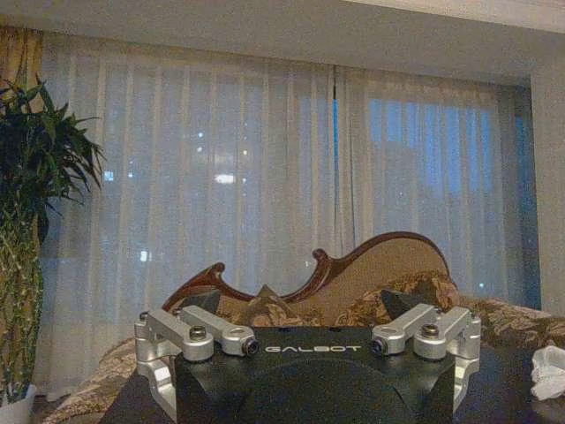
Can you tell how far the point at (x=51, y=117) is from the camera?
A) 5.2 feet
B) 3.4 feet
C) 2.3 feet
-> A)
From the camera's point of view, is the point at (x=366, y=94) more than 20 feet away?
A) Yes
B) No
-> B)
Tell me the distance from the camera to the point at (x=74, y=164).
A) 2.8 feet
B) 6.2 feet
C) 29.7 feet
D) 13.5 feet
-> B)
